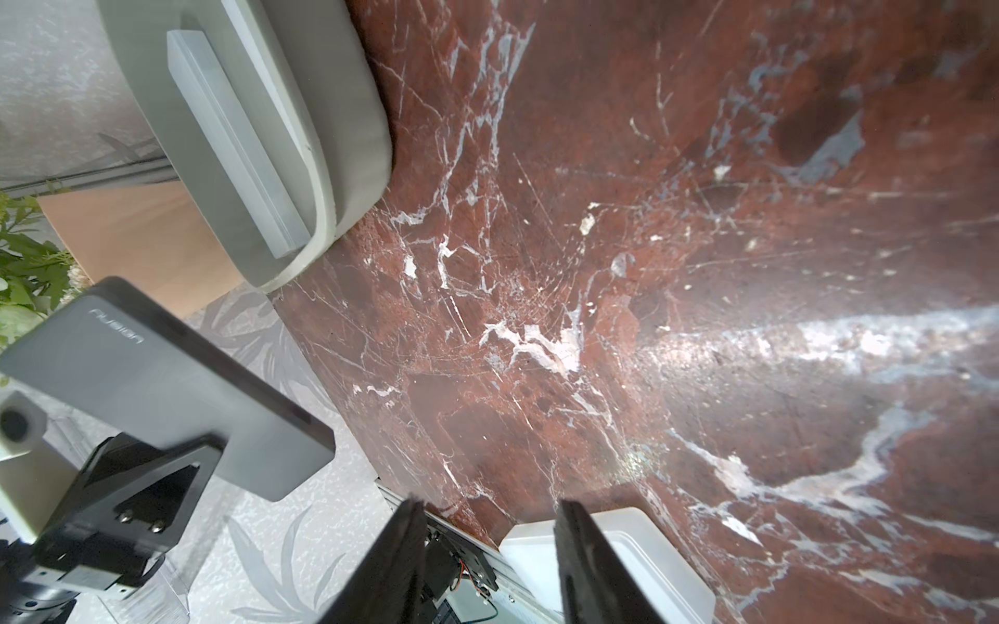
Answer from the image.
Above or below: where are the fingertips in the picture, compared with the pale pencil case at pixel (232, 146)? Below.
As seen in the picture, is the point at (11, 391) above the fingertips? Yes.
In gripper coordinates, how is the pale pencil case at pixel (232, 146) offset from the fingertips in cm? Left by 24.7 cm, up by 7.2 cm and forward by 30.0 cm.
